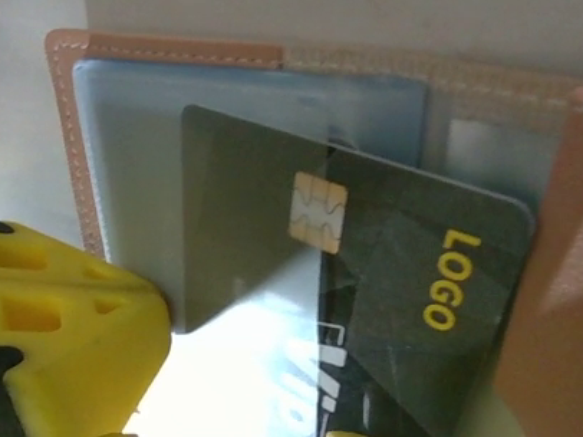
<question>Estimate the camera's range to the glossy dark plastic credit card at pixel (415, 273). (in cm) A rough figure will do. Return JSON.</question>
<answer>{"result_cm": 8}</answer>
<question>i need the depth for pixel (478, 9)
(in cm) A rough figure will do. Return JSON.</question>
<answer>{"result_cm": 7}</answer>
<question>How far does the camera sit from pixel (404, 194) (cm)? A rough figure will do. Return JSON.</question>
<answer>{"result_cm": 8}</answer>
<question>Tell me: pixel (144, 436) or pixel (300, 258), which is nearer the camera? Return JSON.</question>
<answer>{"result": "pixel (300, 258)"}</answer>
<question>Say how far pixel (46, 339) is from the glossy dark plastic credit card at pixel (415, 273). (in cm) A rough figure will do. Return JSON.</question>
<answer>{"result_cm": 6}</answer>
<question>does pixel (46, 339) exceed 4 cm in distance from the camera
Return JSON.</question>
<answer>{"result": true}</answer>
<question>Compute the depth of pixel (415, 430) in camera coordinates. (in cm) A rough figure will do. Return JSON.</question>
<answer>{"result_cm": 9}</answer>
<question>Is it more than 3 cm from the camera to pixel (504, 61)? Return JSON.</question>
<answer>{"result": true}</answer>
